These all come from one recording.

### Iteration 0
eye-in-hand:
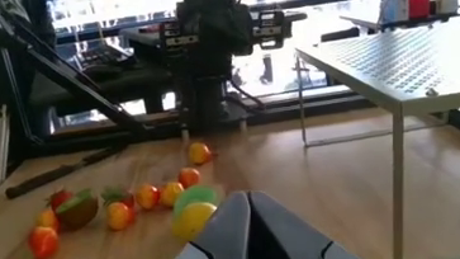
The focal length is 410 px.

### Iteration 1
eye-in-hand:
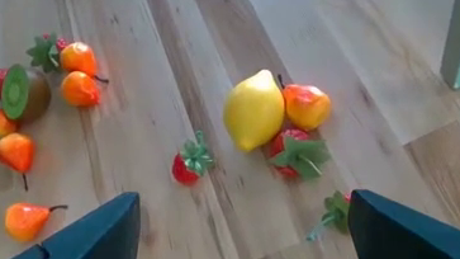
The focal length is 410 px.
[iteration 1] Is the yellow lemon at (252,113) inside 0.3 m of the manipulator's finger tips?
yes
